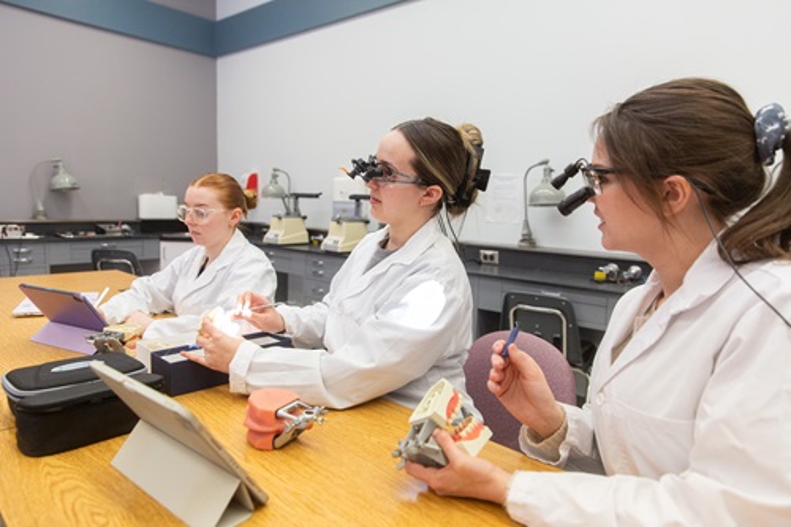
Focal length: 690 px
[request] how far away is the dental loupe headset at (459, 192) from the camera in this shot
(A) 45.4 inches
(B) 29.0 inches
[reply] A
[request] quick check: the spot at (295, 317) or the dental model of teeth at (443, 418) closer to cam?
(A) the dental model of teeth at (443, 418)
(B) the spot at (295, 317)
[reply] A
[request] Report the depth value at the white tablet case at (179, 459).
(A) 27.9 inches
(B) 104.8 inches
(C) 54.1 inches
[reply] A
